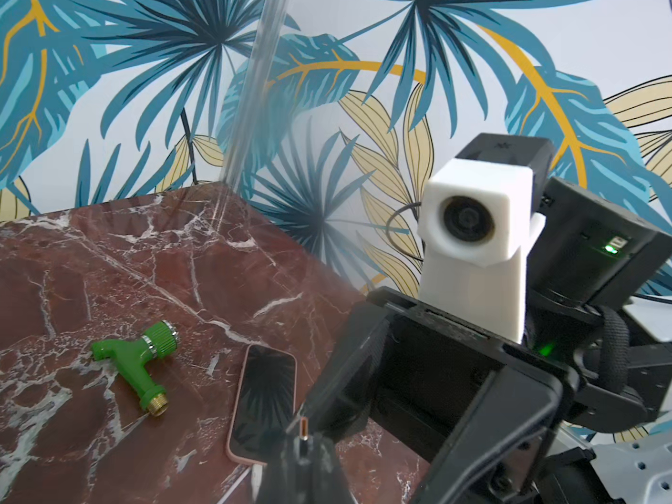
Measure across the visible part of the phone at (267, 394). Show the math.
Real span: about 14.6 cm
Edge pixels: (253, 463), (276, 350)
Apparent span = sqrt((276 - 253)^2 + (463 - 350)^2) = 115 px
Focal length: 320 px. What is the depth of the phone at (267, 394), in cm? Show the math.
Distance from the camera = focal length * real span / apparent span = 320 * 14.6 / 115 = 40.6 cm
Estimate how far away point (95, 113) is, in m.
0.490
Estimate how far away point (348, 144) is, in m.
0.665
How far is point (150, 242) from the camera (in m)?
0.535
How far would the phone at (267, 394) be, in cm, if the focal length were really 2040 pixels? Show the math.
Distance from the camera = focal length * real span / apparent span = 2040 * 14.6 / 115 = 259.0 cm
